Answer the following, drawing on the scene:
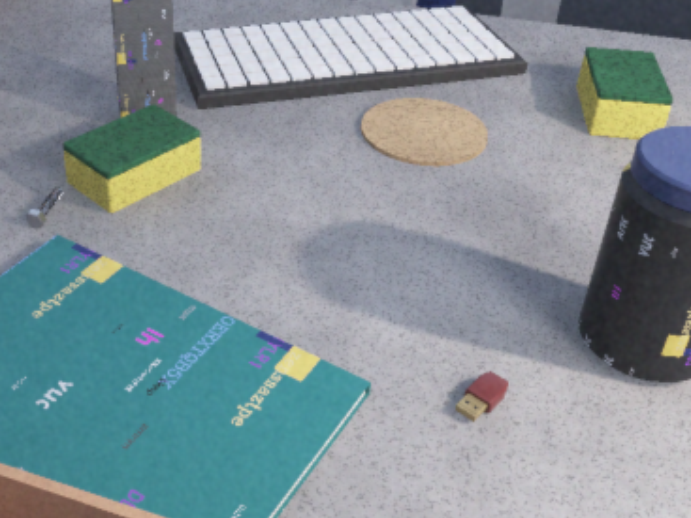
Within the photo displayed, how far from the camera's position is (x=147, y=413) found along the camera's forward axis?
478mm

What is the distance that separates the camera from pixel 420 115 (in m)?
0.76

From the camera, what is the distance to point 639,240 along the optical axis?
0.49 m

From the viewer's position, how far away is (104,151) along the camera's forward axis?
2.049 ft

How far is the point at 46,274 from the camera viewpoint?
55.7 cm

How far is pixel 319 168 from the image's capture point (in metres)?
0.69

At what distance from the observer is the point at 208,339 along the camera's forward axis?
525 millimetres

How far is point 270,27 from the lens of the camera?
2.779ft

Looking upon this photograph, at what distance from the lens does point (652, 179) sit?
479 millimetres
